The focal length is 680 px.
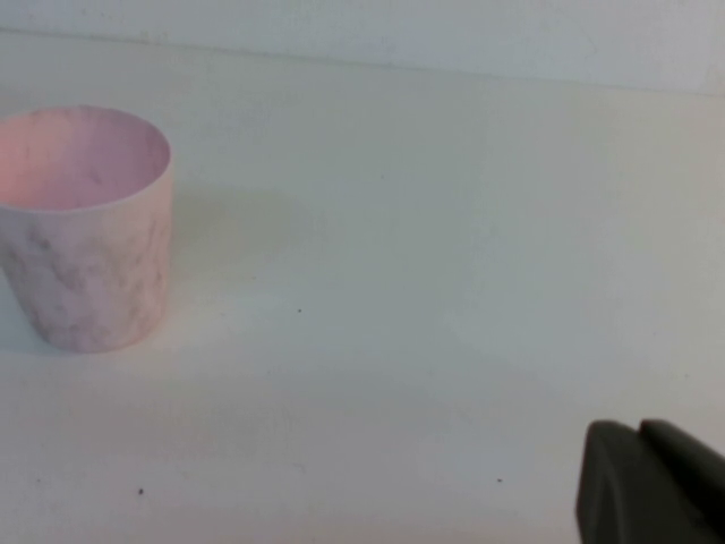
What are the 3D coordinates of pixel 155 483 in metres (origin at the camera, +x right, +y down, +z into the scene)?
(-0.076, 0.074, 0.261)

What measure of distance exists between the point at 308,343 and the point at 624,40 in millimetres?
414

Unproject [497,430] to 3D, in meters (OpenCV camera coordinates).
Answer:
(0.062, 0.061, 0.298)

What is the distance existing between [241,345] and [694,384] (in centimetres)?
21.8

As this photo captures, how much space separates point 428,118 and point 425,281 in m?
0.189

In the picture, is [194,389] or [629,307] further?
[629,307]

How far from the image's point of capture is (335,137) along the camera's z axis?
1.558 feet

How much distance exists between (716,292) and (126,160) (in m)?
0.322

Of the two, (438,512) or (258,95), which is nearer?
(438,512)

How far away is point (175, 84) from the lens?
0.508 meters

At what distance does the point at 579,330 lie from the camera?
1.156ft

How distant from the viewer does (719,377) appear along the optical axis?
33.7 centimetres

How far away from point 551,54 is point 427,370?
0.367 metres

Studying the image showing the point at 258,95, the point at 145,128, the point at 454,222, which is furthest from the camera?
the point at 258,95

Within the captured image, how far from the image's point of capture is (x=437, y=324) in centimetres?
34.4

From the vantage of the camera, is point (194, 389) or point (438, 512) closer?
point (438, 512)

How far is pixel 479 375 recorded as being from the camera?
321 mm

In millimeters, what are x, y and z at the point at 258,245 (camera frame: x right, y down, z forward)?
(-54, -25, 376)

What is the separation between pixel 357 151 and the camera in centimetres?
46.3

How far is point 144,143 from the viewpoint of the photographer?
0.295m

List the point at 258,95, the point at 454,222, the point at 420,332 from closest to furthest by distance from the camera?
the point at 420,332
the point at 454,222
the point at 258,95

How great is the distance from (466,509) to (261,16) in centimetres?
42.6

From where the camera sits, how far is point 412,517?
0.262m
